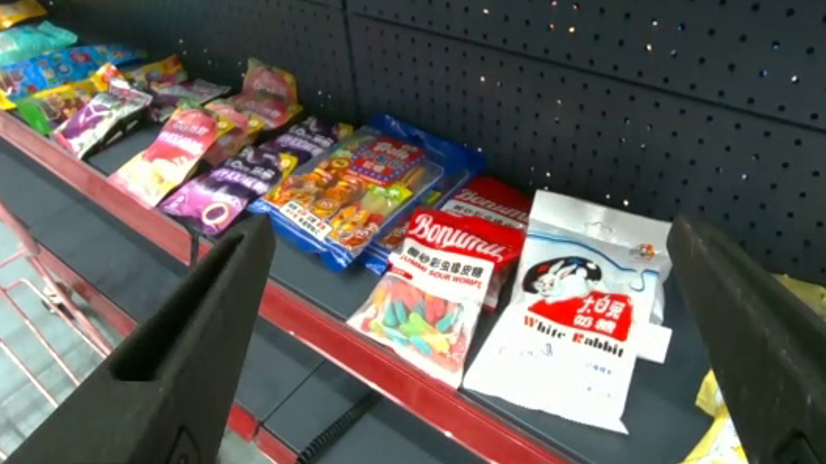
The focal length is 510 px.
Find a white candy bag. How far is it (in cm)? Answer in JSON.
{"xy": [575, 330], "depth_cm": 45.9}
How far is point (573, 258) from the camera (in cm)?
49.9
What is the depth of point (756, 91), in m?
0.456
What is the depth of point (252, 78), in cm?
85.4
